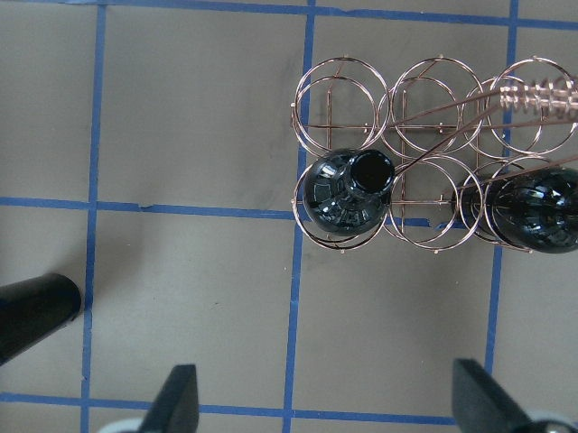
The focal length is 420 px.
**Question:** Work out whether the surface at [27, 167] or the surface at [456, 402] is the more distant one.
**Answer:** the surface at [27, 167]

**Question:** Could you check which is nearer to the camera, the surface at [21, 328] or the surface at [270, 401]?
**Answer:** the surface at [21, 328]

**Question:** how far away is the surface at [453, 26] from the camera in this shot
I need it in cm.
**Answer:** approximately 48.6 centimeters

